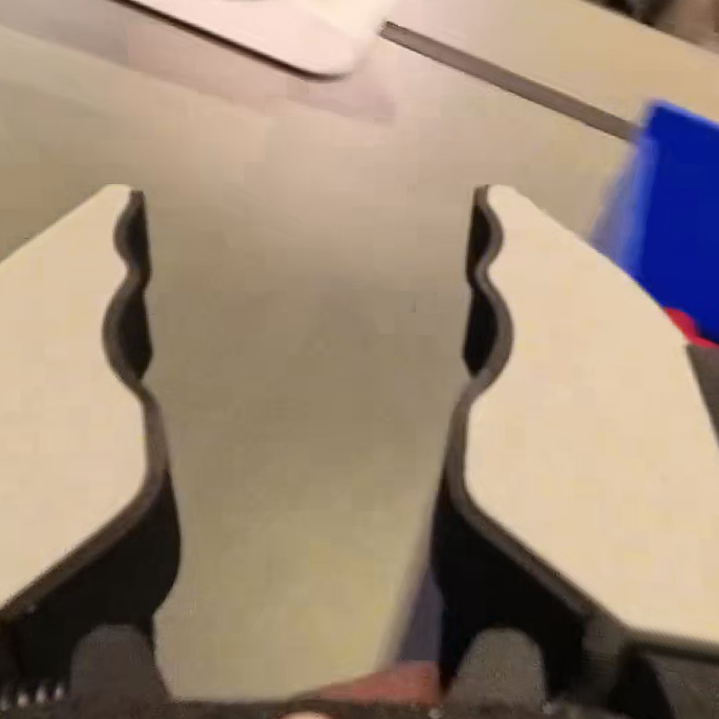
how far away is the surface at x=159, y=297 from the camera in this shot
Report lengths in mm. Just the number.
329

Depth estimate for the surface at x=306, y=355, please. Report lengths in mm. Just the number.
333

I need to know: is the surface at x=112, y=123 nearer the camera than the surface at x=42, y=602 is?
no

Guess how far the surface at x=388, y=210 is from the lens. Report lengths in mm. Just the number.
399

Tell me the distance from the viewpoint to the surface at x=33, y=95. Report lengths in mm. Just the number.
376

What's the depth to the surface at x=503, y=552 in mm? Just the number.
72

